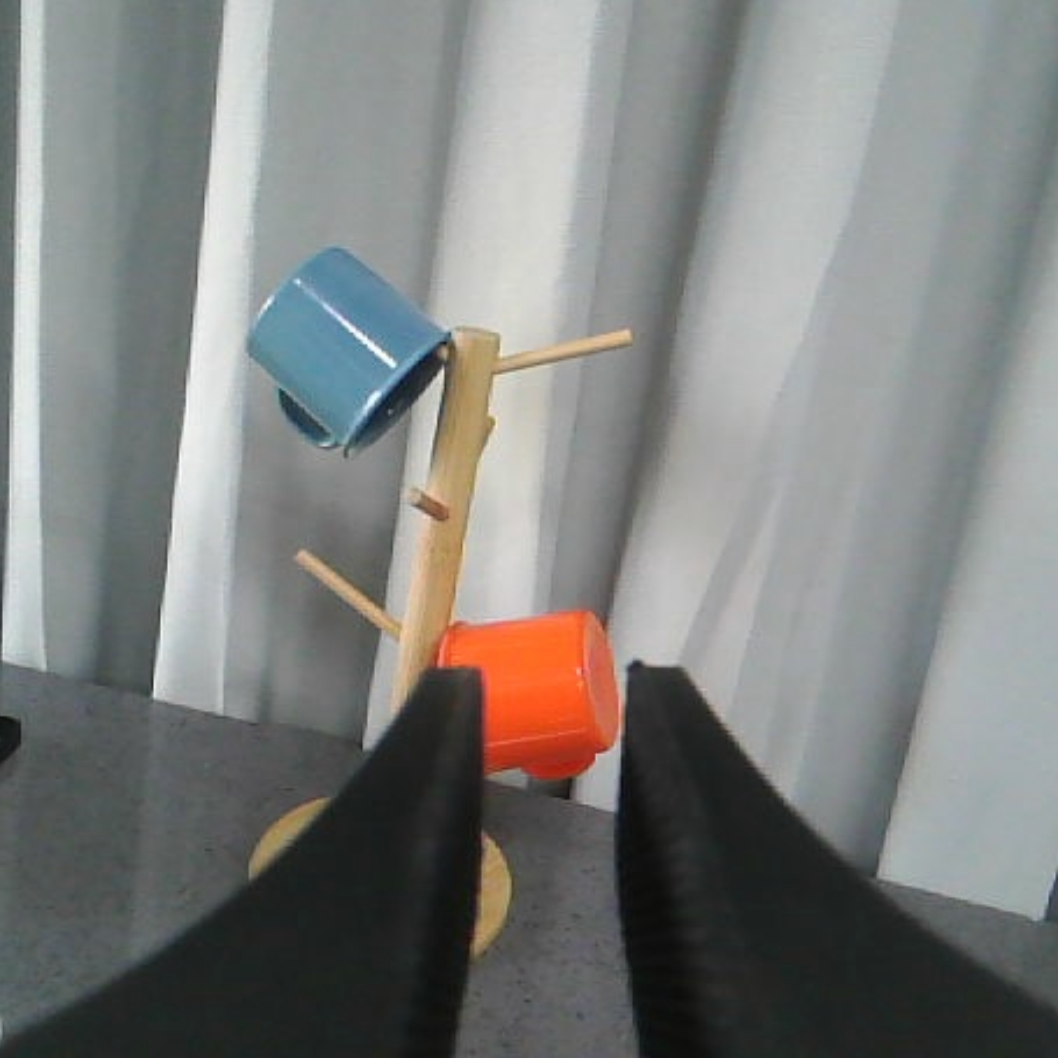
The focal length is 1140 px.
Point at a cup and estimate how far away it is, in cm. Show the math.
Pixel: (349, 349)
Edge pixels: (273, 298), (405, 408)
Apparent size = √((405 - 273)² + (408 - 298)²) = 172 px
Physical size ≈ 7.6 cm
Depth = focal length · physical size / apparent size = 1140 · 7.6 / 172 = 50.4 cm
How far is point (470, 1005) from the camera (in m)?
0.523
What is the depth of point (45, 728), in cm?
66.4
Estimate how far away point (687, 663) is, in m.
0.648
